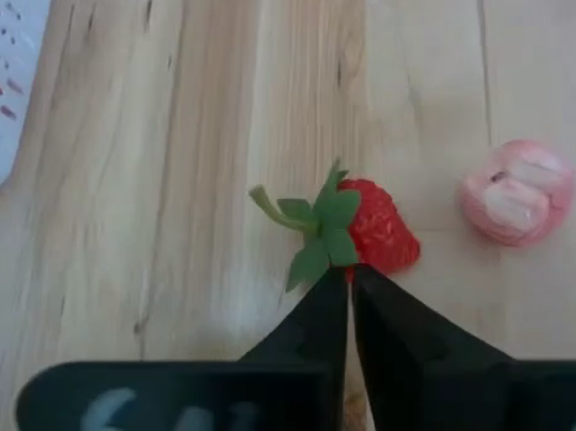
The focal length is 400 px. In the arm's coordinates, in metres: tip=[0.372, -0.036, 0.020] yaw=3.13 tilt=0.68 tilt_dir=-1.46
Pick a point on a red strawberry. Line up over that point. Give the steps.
Red strawberry: at (373, 226)
Going straight down, the gripper lands at: (347, 293)
Gap right in the picture ≈ 0.009 m
Gap up in the picture ≈ 0.017 m
Picture right, in the arm's axes = (cos(yaw), sin(yaw)) = (cos(3.13), sin(3.13)) = (-1.000, 0.012)
Picture up, in the arm's axes = (-sin(yaw), cos(yaw)) = (-0.012, -1.000)
Move = gap right × picture right + gap up × picture up = 0.009 × (-1.000, 0.012) + 0.017 × (-0.012, -1.000) = (-0.009, -0.017) m
New position = tip + move = (0.372, -0.036) + (-0.009, -0.017) = (0.363, -0.053) m
Length of the move = √((-0.009)² + (-0.017)²) = 0.019 m
Lined up before the move (within 0.02 m)? 0.019 < 0.02, so yes
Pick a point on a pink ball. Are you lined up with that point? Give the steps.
Pink ball: at (516, 193)
Going straight down, the gripper lands at: (347, 293)
Gap right in the picture ≈ 0.049 m
Gap up in the picture ≈ 0.024 m
Picture right, in the arm's axes = (cos(yaw), sin(yaw)) = (cos(3.13), sin(3.13)) = (-1.000, 0.012)
Picture up, in the arm's axes = (-sin(yaw), cos(yaw)) = (-0.012, -1.000)
Move = gap right × picture right + gap up × picture up = 0.049 × (-1.000, 0.012) + 0.024 × (-0.012, -1.000) = (-0.049, -0.023) m
New position = tip + move = (0.372, -0.036) + (-0.049, -0.023) = (0.323, -0.059) m
Length of the move = √((-0.049)² + (-0.023)²) = 0.054 m
Lined up (within 0.02 m)? 0.054 ≥ 0.02, so no
